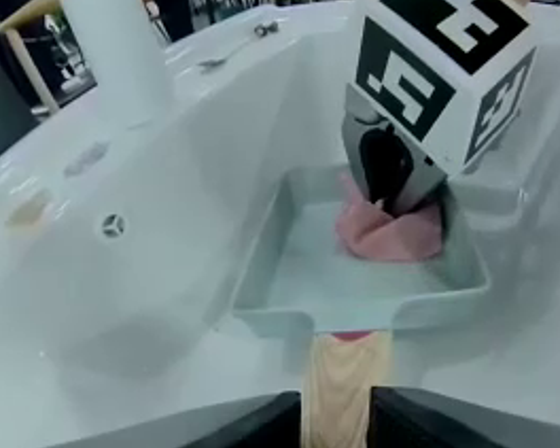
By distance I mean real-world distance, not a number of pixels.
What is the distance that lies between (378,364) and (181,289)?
0.187 meters

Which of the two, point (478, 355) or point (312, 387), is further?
point (478, 355)

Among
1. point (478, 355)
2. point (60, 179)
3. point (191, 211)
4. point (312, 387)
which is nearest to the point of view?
point (312, 387)

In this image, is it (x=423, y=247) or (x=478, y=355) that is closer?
(x=478, y=355)

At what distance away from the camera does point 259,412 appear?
93 millimetres

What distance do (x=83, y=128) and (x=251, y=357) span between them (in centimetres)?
23.3

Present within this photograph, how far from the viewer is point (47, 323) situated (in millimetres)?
189

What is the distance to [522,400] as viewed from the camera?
0.149m

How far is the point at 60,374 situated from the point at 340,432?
7.41 inches

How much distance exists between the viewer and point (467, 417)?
2.66 inches

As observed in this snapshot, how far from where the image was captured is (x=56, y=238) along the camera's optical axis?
0.629ft

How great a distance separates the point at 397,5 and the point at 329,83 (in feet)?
0.813

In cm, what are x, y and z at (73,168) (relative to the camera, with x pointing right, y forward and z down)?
(-15.6, 22.6, -4.1)

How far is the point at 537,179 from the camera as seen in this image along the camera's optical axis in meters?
0.239

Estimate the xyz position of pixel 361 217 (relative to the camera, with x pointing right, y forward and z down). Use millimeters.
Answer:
(69, 263, -6)

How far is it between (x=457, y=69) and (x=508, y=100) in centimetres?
4.8

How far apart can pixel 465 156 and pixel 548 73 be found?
0.192 meters

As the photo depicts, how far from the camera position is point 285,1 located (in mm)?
1482

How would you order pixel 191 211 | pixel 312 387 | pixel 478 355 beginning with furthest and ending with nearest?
pixel 191 211 > pixel 478 355 > pixel 312 387

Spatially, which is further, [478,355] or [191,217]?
[191,217]

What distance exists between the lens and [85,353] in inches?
8.08

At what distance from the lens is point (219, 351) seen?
255 mm

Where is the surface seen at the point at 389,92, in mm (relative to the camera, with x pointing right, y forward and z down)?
(52, 145, -66)
